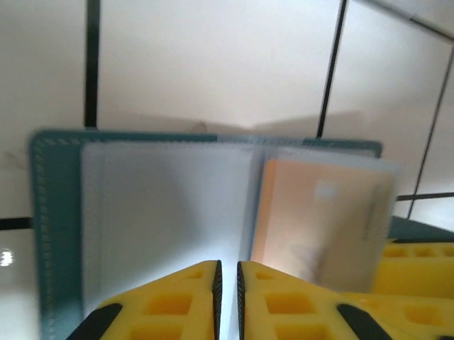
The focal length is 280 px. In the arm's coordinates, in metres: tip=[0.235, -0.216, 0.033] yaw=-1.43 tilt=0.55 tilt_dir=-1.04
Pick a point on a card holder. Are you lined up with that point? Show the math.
Card holder: at (53, 212)
Going straight down, the gripper lands at: (207, 249)
Error right in the image ≈ -0.048 m
Error up in the image ≈ 0.024 m
Image right, in the arm's axes = (cos(yaw), sin(yaw)) = (cos(-1.43), sin(-1.43)) = (0.140, -0.990)
Image up, in the arm's axes = (-sin(yaw), cos(yaw)) = (0.990, 0.140)
Move = error right × image right + error up × image up = -0.048 × (0.140, -0.990) + 0.024 × (0.990, 0.140) = (0.017, 0.051) m
New position = tip + move = (0.235, -0.216) + (0.017, 0.051) = (0.252, -0.165) m
Length of the move = √(0.017² + 0.051²) = 0.054 m
Lined up (within 0.02 m)? 0.054 ≥ 0.02, so no
